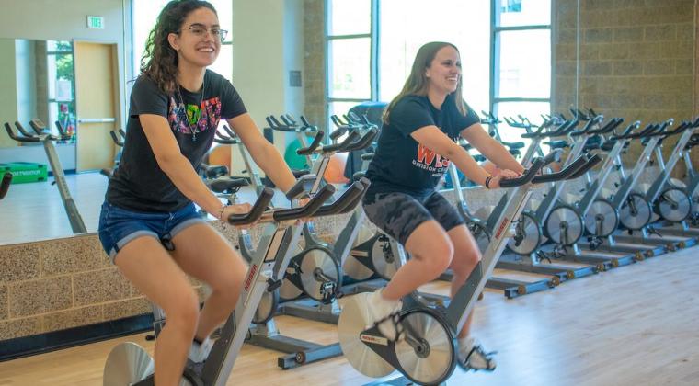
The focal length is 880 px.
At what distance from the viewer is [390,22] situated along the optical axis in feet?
27.4

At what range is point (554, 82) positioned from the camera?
27.9 feet

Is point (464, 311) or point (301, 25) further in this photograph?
point (301, 25)

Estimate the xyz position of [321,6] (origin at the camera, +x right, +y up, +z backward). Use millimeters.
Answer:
(-238, 1583, -7504)

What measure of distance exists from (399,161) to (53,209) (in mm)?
2930

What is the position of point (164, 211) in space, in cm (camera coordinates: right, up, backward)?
(-60, -6, -286)

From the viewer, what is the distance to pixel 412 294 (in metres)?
3.59

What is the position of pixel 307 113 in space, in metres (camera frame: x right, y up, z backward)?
(-0.35, 0.66, -7.34)

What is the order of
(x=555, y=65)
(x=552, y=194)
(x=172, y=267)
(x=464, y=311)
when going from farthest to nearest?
(x=555, y=65), (x=552, y=194), (x=464, y=311), (x=172, y=267)

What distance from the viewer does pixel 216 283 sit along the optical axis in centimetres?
288

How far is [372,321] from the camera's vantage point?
11.8ft

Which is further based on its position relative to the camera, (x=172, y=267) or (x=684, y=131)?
(x=684, y=131)

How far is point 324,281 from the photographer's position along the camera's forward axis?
506 centimetres

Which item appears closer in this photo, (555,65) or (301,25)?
(301,25)

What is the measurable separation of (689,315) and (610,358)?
3.76 feet

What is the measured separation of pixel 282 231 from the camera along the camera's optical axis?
9.22ft

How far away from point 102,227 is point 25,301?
1961 mm

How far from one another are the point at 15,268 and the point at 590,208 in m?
4.60

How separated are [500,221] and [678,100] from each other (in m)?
5.71

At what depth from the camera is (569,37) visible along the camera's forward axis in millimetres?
8547

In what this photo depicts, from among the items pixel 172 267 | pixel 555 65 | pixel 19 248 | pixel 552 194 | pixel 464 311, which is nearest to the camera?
pixel 172 267

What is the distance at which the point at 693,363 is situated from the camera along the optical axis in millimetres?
4098

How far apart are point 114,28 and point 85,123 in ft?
2.63
